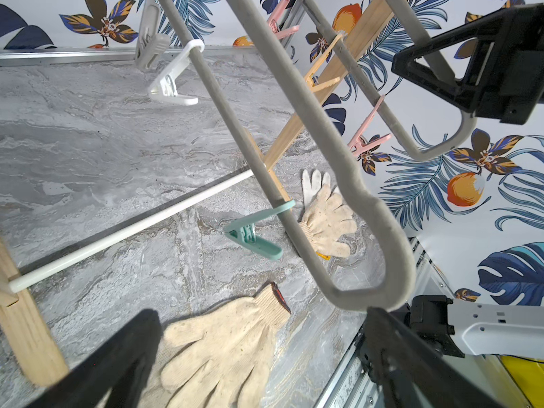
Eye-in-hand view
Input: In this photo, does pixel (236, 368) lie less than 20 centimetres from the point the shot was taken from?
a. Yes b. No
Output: b
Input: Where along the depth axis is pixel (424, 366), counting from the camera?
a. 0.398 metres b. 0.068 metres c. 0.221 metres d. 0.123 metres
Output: b
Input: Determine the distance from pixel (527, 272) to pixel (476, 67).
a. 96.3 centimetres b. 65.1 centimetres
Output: b
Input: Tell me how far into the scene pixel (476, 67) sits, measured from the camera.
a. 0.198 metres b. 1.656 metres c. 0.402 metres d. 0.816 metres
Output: a
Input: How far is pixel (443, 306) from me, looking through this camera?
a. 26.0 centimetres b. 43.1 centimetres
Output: b
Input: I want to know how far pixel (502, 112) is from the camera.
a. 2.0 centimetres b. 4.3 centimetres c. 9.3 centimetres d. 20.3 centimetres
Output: d
